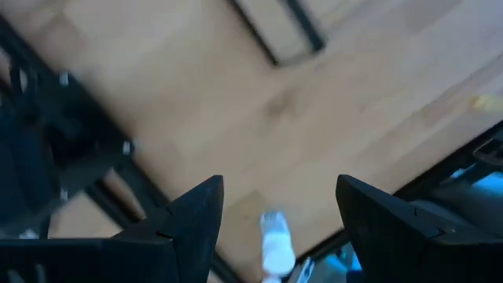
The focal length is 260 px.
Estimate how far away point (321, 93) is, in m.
0.35
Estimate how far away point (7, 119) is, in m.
0.29
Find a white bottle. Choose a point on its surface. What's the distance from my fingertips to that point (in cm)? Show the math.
Where the fingertips would meet: pixel (277, 188), depth ≈ 11.0 cm
White bottle: pixel (278, 255), depth ≈ 32.2 cm
Ahead = object depth - fingertip depth = 32.2 - 11.0 = 21.2 cm
Right of the fingertips ≈ 2.2 cm
Down from the fingertips ≈ 12.2 cm
Straight-line distance = sqrt(ahead^2 + right^2 + down^2) = sqrt(21.2^2 + 2.2^2 + 12.2^2) = 24.6 cm
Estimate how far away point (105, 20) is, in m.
0.31
